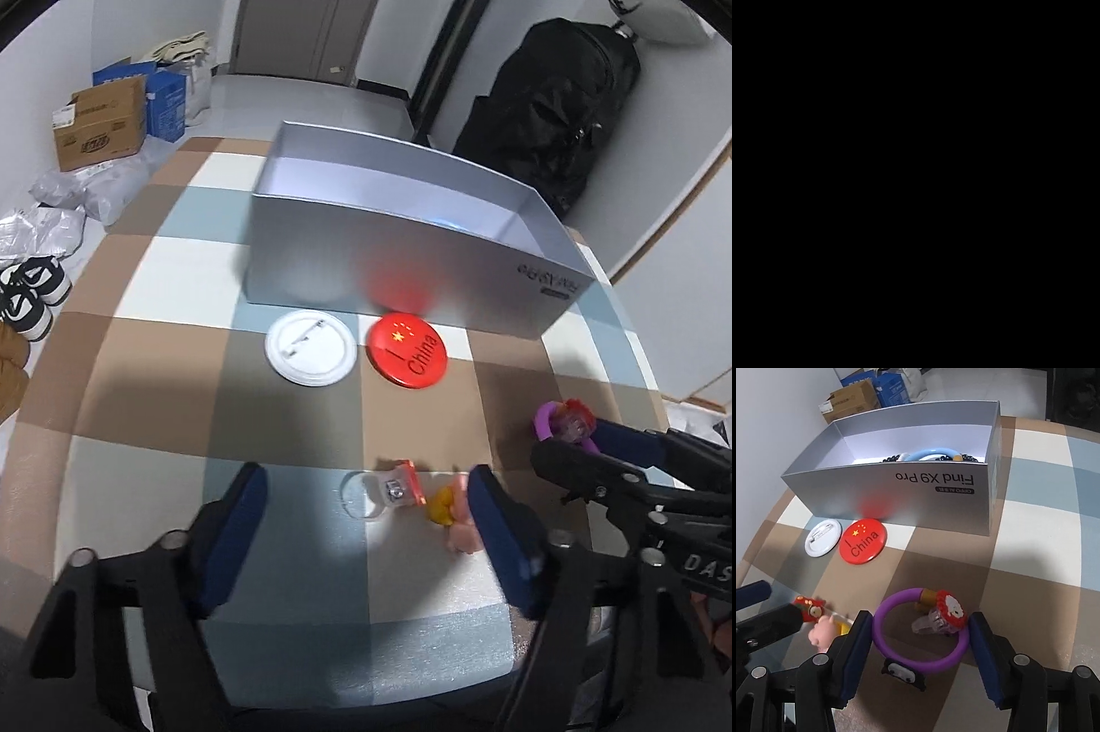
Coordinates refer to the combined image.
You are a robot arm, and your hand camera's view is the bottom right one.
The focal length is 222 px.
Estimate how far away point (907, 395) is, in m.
1.14
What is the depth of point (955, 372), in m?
1.54
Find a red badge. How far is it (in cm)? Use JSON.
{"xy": [863, 541], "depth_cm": 17.2}
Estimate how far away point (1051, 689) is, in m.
0.06
